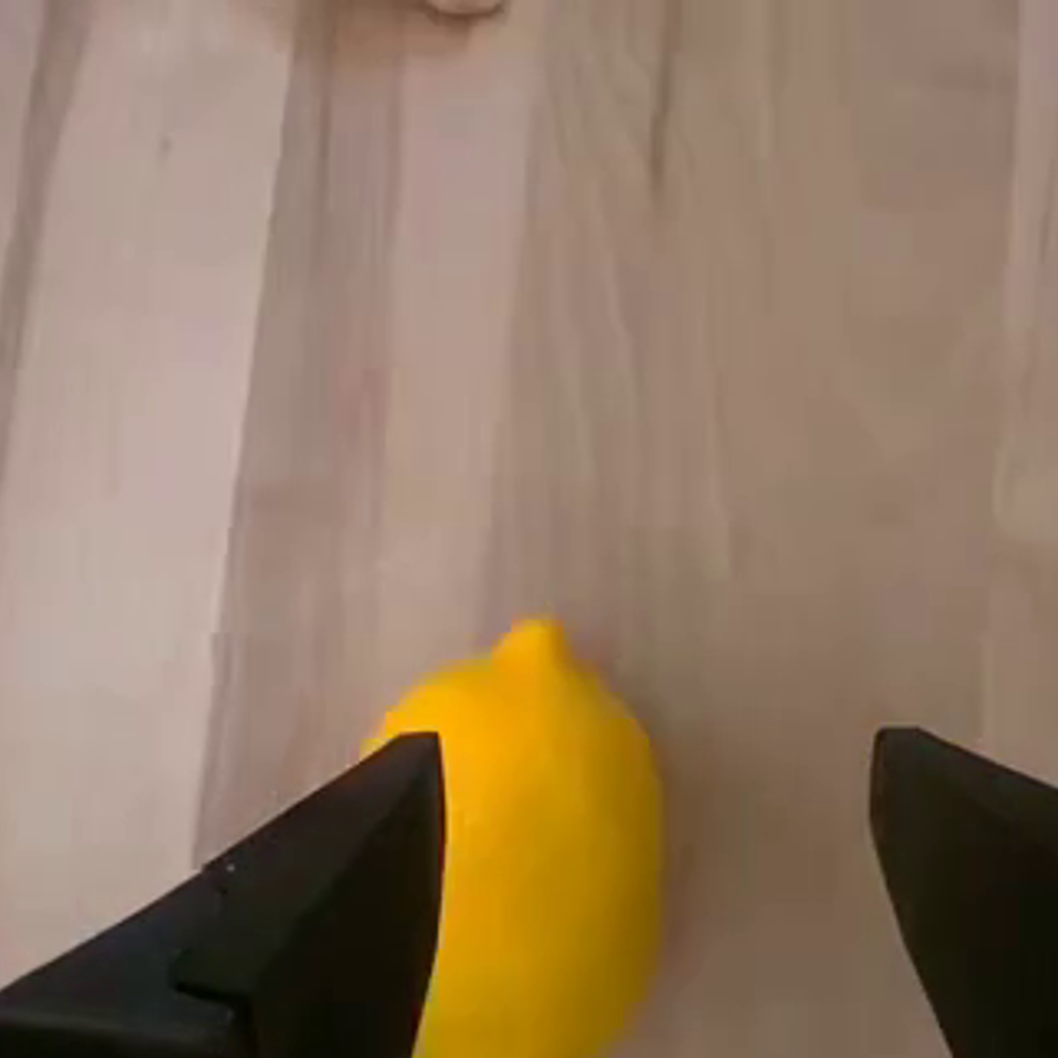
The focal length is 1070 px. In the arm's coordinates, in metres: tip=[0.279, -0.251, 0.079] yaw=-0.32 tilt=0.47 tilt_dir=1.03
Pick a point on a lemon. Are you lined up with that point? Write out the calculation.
Lemon: at (548, 950)
Spot straight below the gripper: (592, 770)
Gap right in the picture ~ -0.007 m
Gap up in the picture ~ -0.024 m
Picture right, in the arm's axes = (cos(yaw), sin(yaw)) = (cos(-0.32), sin(-0.32)) = (0.949, -0.315)
Picture up, in the arm's axes = (-sin(yaw), cos(yaw)) = (0.315, 0.949)
Move = gap right * picture right + gap up * picture up = -0.007 * (0.949, -0.315) + (-0.024) * (0.315, 0.949) = (-0.014, -0.021) m
New position = tip + move = (0.279, -0.251) + (-0.014, -0.021) = (0.265, -0.272) m
Length of the move = sqrt((-0.014)**2 + (-0.021)**2) = 0.025 m
Lined up (within 0.02 m)? 0.025 >= 0.02, so no
